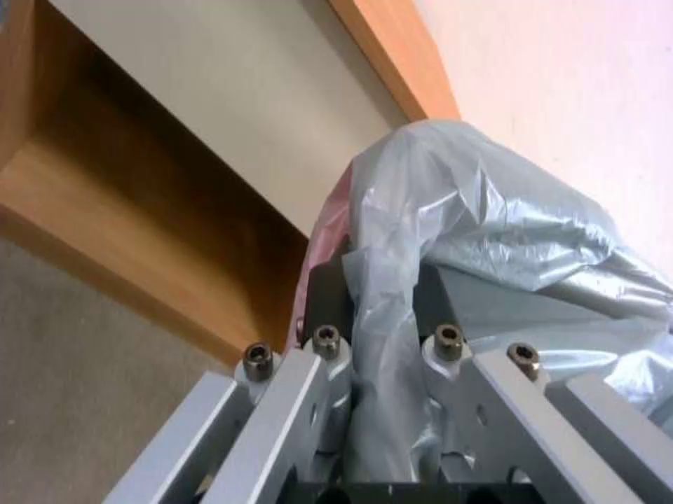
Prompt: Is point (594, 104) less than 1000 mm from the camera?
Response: yep

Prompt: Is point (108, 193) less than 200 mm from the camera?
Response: nope

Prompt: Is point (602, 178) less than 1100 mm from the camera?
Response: yep

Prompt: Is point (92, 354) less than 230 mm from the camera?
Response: nope

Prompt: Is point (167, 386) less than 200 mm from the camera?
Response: nope

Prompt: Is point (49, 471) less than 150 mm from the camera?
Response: nope

